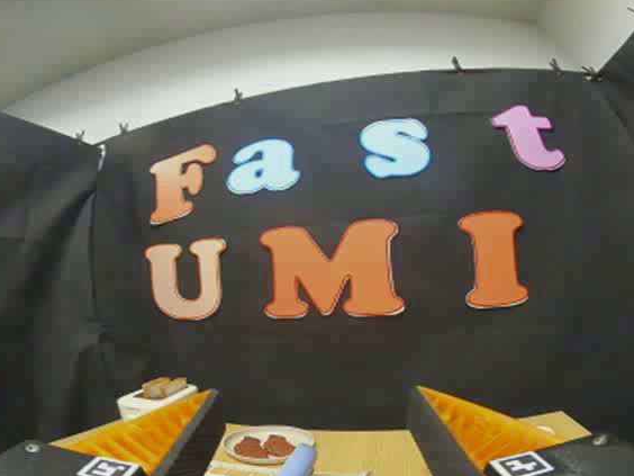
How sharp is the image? Slightly soft and low-resolution
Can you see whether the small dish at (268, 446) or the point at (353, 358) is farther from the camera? point at (353, 358)
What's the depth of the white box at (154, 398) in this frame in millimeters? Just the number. 610
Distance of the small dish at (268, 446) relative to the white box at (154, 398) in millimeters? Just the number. 263
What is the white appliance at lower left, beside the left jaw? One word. Toaster
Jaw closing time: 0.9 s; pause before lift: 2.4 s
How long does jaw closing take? Jaw closing takes 0.9 s.
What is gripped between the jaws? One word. Nothing
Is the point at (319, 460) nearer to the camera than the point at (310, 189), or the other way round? point at (319, 460)
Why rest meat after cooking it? So it keeps its juices
